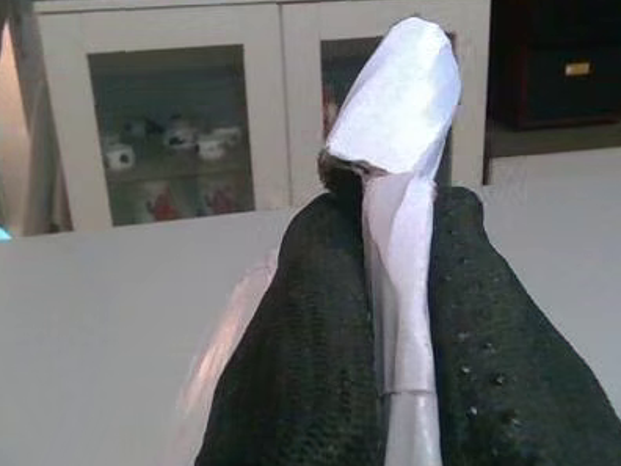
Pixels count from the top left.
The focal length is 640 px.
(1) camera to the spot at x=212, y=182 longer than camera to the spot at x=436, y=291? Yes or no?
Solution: yes
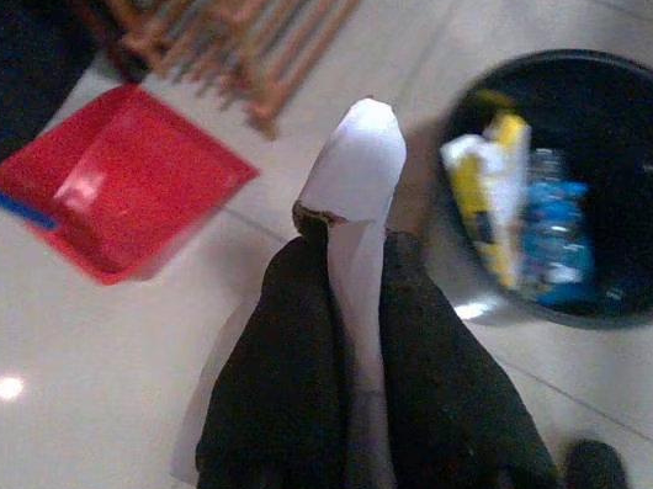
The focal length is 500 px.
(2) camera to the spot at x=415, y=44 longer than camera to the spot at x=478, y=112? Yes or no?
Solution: yes
